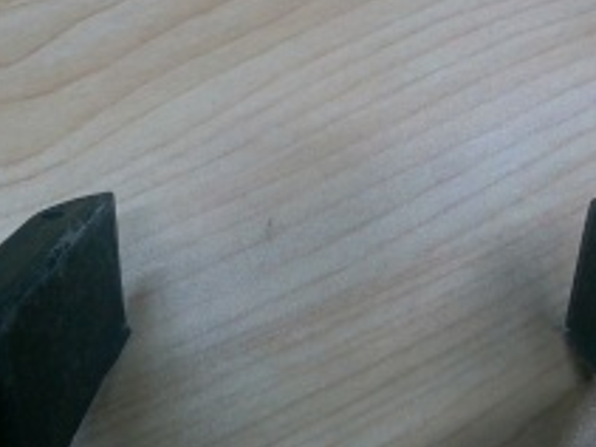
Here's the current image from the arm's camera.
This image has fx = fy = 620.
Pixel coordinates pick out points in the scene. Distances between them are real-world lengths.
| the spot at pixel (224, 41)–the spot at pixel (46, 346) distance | 10 cm. |
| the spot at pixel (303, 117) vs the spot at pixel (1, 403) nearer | The spot at pixel (1, 403). |
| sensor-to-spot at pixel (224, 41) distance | 15 cm. |
